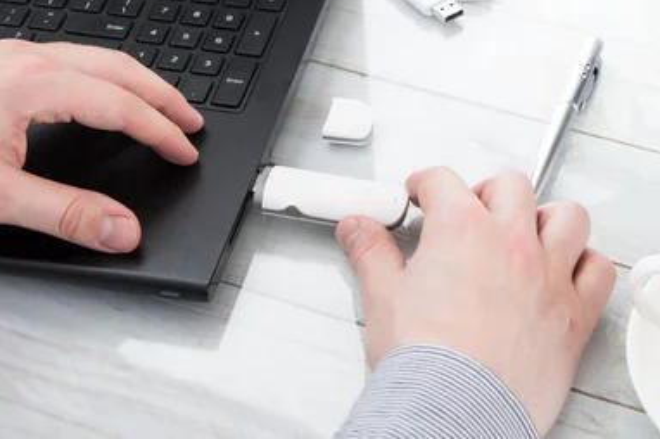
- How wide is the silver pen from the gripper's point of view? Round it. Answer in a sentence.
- The span of the silver pen from edge to edge is 1 cm.
